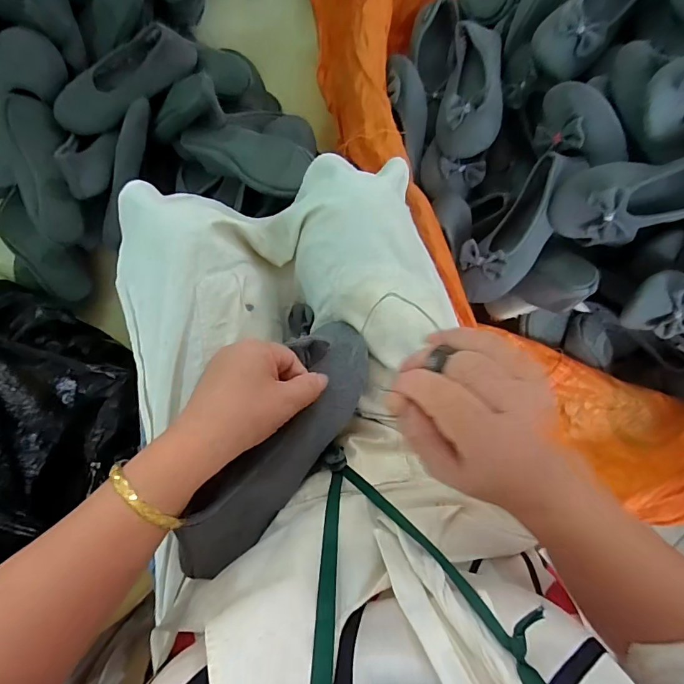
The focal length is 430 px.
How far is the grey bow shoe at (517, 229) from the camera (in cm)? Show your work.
Edge pixels: (586, 161), (467, 297)
True size parallel to the image plane ~ 26.2 cm
Apparent size = sqrt((586 - 467)**2 + (297 - 161)**2) = 181 px
Depth = focal length * true size / apparent size = 430 * 26.2 / 181 = 62.2 cm
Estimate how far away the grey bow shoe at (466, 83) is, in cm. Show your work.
Edge pixels: (488, 28), (459, 160)
True size parallel to the image plane ~ 21.1 cm
Apparent size = sqrt((488 - 459)**2 + (160 - 28)**2) = 135 px
Depth = focal length * true size / apparent size = 430 * 21.1 / 135 = 67.2 cm
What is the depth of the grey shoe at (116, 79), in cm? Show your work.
Edge pixels: (61, 126), (185, 38)
True size parallel to the image plane ~ 24.4 cm
Apparent size = sqrt((185 - 61)**2 + (126 - 38)**2) = 152 px
Depth = focal length * true size / apparent size = 430 * 24.4 / 152 = 69.0 cm
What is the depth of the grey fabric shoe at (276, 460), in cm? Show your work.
Edge pixels: (350, 325), (194, 578)
True size parallel to the image plane ~ 24.7 cm
Apparent size = sqrt((350 - 194)**2 + (578 - 325)**2) = 297 px
Depth = focal length * true size / apparent size = 430 * 24.7 / 297 = 35.8 cm
